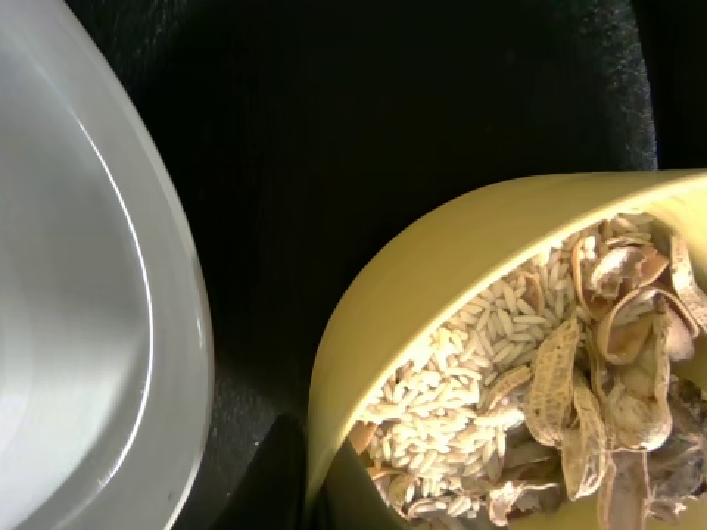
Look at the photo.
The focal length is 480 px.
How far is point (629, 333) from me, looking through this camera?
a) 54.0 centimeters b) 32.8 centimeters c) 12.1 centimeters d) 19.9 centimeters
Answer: c)
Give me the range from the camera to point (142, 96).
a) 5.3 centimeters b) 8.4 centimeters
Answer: b)
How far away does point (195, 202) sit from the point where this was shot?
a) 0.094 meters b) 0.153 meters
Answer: a)
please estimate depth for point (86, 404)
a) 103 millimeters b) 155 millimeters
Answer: a)
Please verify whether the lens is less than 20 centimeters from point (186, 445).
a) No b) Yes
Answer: b)
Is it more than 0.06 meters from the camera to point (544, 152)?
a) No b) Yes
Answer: b)
